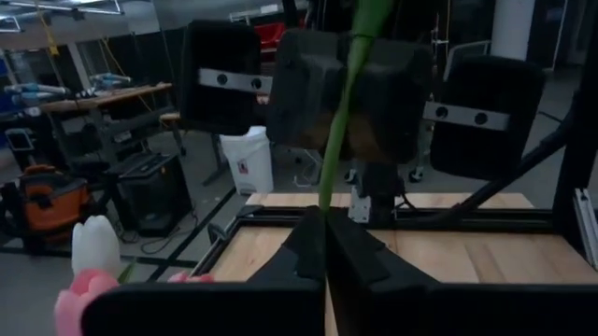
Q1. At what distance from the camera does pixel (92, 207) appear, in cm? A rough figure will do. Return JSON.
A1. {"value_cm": 237}

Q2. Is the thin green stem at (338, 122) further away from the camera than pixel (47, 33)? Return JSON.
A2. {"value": false}

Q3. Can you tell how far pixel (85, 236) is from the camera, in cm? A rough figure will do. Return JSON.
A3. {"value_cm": 20}

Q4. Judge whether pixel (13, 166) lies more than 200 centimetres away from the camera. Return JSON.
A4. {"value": true}

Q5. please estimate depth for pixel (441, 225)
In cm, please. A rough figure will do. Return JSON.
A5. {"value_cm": 67}

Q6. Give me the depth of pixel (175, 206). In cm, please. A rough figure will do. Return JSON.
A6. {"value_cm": 243}

